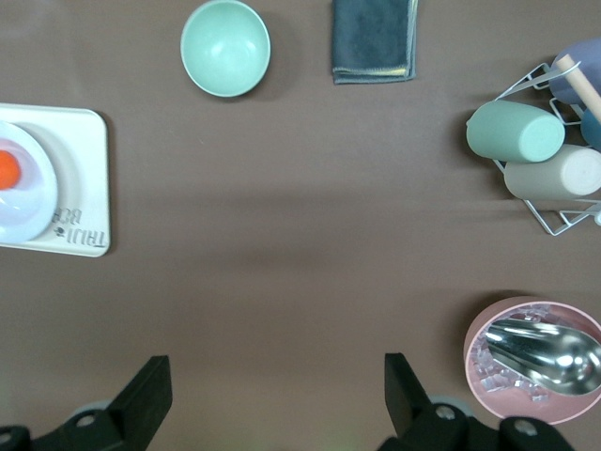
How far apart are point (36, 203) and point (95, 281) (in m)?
0.182

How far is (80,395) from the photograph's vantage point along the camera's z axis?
0.752 m

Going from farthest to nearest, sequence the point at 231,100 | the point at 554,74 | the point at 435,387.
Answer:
1. the point at 435,387
2. the point at 231,100
3. the point at 554,74

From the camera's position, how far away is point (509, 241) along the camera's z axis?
1.902 feet

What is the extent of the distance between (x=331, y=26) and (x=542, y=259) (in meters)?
0.497

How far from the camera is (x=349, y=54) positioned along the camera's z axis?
1.793ft

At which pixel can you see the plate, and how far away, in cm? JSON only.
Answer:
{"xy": [33, 202], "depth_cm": 67.9}

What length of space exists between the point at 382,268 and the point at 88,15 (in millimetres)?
651

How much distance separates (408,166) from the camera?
579mm

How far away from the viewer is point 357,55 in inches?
21.51

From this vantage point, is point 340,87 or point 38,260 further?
point 38,260

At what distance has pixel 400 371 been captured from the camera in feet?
0.425

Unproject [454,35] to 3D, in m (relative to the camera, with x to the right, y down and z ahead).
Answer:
(0.226, -0.285, 0.535)

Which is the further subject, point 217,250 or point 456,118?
point 217,250

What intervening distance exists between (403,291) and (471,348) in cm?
13.3

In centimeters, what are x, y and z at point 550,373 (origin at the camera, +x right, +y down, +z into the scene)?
(36.2, 21.4, 52.5)

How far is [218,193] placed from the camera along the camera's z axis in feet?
2.068

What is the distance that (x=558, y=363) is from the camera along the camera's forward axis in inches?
20.50
